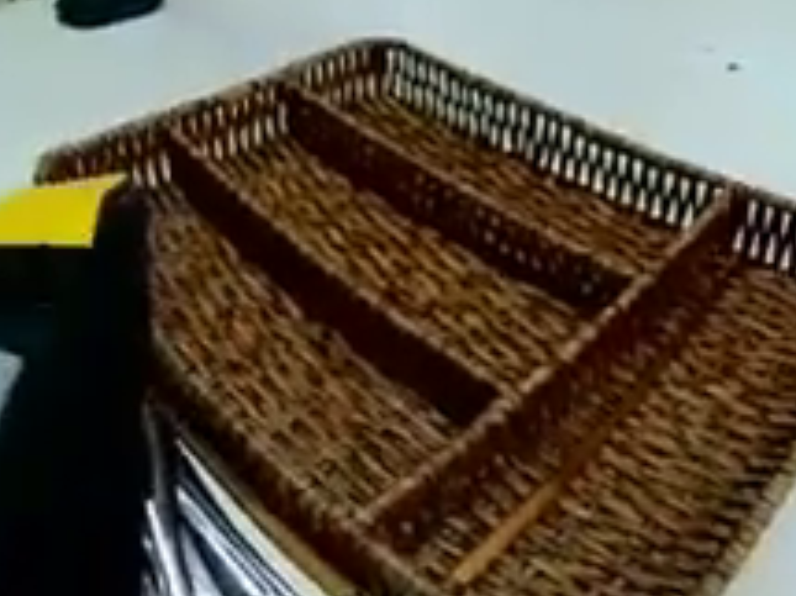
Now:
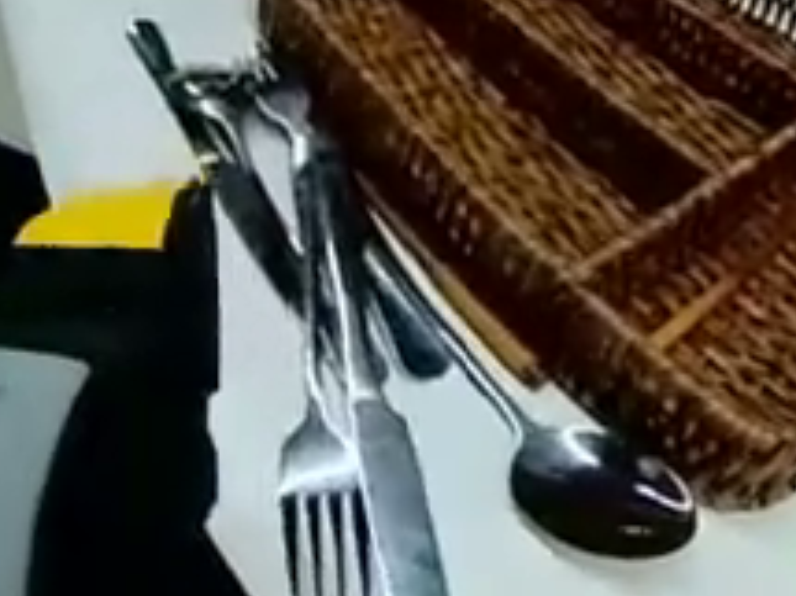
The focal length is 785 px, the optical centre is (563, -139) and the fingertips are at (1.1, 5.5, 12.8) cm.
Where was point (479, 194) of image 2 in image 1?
[262, 439]
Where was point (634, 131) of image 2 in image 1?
[426, 349]
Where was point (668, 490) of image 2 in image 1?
out of view
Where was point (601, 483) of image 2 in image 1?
out of view
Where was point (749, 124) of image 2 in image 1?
[563, 307]
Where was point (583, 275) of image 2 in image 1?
[368, 522]
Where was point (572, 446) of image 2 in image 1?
out of view
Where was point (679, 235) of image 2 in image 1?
[484, 450]
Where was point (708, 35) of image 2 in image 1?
[505, 222]
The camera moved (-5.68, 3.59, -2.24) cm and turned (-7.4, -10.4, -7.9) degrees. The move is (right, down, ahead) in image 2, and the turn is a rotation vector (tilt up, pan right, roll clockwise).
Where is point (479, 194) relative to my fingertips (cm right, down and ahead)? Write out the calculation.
Same point in image 1: (262, 439)
Lens distortion: too large to triangulate
Depth by eye ≈ 25.0 cm
Right of the camera ≈ -2.9 cm
Down from the camera ≈ 11.4 cm
Offset = (right, down, depth) - fingertips = (-2.9, 11.4, 25.0) - (1.1, 5.5, 12.8) = (-4.0, 5.9, 12.2) cm
Between the fingers? no
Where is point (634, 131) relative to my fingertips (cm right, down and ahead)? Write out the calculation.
Same point in image 1: (426, 349)
Lens distortion: too large to triangulate
Depth by eye ≈ 30.8 cm
Right of the camera ≈ 2.9 cm
Down from the camera ≈ 11.1 cm
Offset = (right, down, depth) - fingertips = (2.9, 11.1, 30.8) - (1.1, 5.5, 12.8) = (1.8, 5.6, 18.0) cm
Between the fingers? no
